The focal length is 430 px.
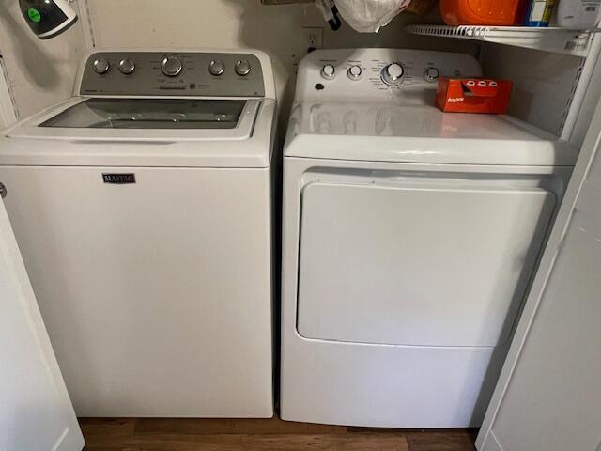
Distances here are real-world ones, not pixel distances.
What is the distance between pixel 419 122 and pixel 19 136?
96 cm

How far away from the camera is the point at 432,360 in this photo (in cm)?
122

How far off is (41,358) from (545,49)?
4.62 ft

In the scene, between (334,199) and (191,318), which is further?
(191,318)

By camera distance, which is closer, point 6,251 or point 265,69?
point 6,251

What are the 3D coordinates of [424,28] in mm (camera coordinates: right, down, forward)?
(368, -582, 1264)

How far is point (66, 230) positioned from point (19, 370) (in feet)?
1.09

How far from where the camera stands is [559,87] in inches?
40.5

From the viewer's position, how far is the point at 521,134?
1.02 metres

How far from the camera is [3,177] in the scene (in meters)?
0.95

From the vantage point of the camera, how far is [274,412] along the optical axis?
4.71 ft

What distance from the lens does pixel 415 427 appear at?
1.39m

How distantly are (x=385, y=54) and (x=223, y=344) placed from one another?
105cm

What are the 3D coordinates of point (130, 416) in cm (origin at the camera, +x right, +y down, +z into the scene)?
(-55, 62, 138)

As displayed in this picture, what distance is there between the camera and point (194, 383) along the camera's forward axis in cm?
130

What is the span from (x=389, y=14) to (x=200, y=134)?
22.1 inches

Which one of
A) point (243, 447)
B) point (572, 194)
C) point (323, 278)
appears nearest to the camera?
point (572, 194)

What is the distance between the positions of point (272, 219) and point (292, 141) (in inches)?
8.8

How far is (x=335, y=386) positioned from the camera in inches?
50.8

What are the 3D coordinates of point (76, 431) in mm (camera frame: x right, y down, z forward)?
(-644, 593, 1229)

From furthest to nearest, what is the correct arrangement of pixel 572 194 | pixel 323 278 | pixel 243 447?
1. pixel 243 447
2. pixel 323 278
3. pixel 572 194

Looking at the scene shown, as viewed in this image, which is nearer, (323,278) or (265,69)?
(323,278)

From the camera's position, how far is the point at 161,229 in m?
1.03
